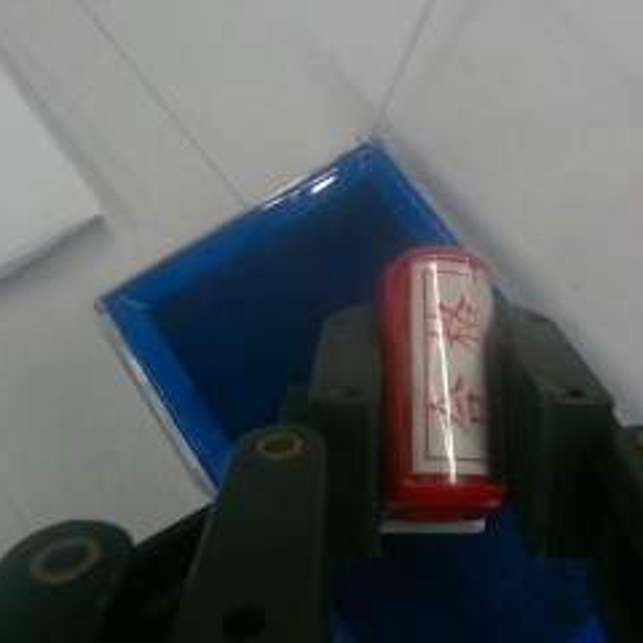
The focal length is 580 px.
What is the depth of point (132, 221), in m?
0.17
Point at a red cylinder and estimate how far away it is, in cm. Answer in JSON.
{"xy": [443, 488], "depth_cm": 8.6}
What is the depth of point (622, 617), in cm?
6.8
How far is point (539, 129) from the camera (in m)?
0.18
